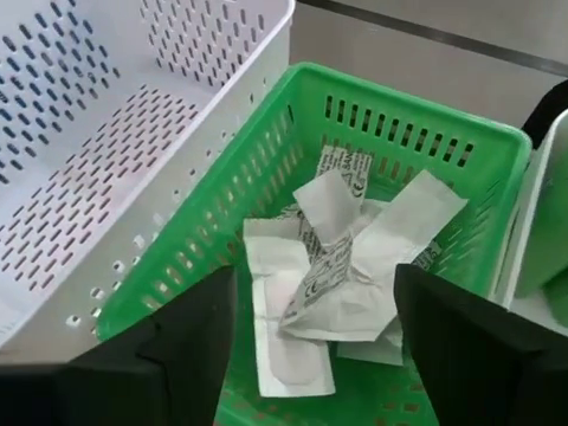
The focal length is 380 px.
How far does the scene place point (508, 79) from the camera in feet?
4.79

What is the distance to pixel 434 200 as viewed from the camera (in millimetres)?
186

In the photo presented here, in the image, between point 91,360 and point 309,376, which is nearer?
point 91,360

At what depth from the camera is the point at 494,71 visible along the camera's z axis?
4.874 ft

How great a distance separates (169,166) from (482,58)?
173.6 cm

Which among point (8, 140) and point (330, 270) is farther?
point (8, 140)

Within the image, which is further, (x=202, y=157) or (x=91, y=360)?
(x=202, y=157)

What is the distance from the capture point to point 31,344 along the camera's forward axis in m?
0.11

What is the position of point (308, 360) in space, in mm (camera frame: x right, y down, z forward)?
(10, 58, 150)

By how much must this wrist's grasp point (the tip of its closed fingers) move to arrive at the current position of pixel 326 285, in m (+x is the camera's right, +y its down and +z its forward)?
(0.007, 0.013, 0.056)

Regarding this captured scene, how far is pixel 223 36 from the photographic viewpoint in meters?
0.22

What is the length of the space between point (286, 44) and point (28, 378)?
0.546 feet

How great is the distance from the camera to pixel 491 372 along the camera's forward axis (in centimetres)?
6.5

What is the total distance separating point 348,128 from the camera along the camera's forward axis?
0.20 m

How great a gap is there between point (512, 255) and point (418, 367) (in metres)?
0.05

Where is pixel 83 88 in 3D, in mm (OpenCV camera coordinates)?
(-130, -81, 246)

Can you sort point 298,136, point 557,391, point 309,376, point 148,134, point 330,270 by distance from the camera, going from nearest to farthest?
point 557,391
point 309,376
point 330,270
point 298,136
point 148,134

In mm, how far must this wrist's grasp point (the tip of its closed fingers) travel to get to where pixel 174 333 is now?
52

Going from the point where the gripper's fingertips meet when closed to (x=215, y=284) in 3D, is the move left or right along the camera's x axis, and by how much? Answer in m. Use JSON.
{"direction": "left", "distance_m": 0.027}

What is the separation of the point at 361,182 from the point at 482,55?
65.08 inches

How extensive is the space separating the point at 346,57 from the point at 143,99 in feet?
4.88

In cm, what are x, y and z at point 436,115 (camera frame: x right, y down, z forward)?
(6.8, -4.4, 17.1)

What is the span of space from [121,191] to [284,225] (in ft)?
0.35

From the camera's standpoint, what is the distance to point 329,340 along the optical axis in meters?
0.15

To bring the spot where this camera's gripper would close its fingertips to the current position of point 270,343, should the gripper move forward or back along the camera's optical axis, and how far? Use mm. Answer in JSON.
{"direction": "forward", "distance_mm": 42}

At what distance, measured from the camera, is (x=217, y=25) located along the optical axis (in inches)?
8.39

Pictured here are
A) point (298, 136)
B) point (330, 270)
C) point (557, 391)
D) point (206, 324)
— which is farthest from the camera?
point (298, 136)
